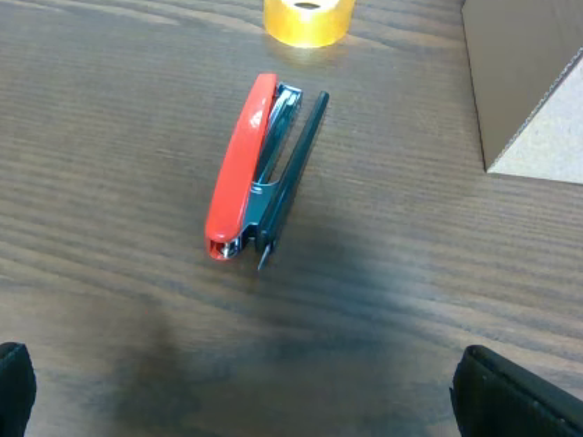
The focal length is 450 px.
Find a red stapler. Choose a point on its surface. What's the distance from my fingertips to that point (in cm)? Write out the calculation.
Where the fingertips would meet: pixel (236, 369), depth: about 9.5 cm
Red stapler: pixel (251, 203), depth: about 19.7 cm
Ahead = object depth - fingertip depth = 19.7 - 9.5 = 10.2 cm
Right of the fingertips: about 0.6 cm
Down from the fingertips: about -3.6 cm
Straight-line distance = sqrt(ahead^2 + right^2 + down^2) = sqrt(10.2^2 + 0.6^2 + (-3.6)^2) = 10.8 cm
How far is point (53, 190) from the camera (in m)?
0.222
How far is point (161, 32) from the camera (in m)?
0.282
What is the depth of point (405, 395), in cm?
17.4
